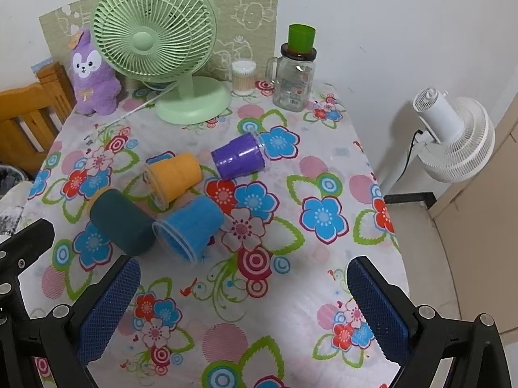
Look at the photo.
Quick one: is the purple cup at pixel (241, 157) under 4 cm wide? No
teleop here, will the blue cup at pixel (185, 232) fit between the pads at 10 cm open? Yes
will need to grip the orange cup at pixel (171, 175), how wide is it 5.9 cm
farther from camera: the purple plush toy or the orange cup at pixel (171, 175)? The purple plush toy
How much distance lies between the purple plush toy at pixel (97, 87) and the orange cup at pixel (171, 175), point to point? 34.4 cm
what depth is the blue cup at pixel (185, 232) at 29.5 cm
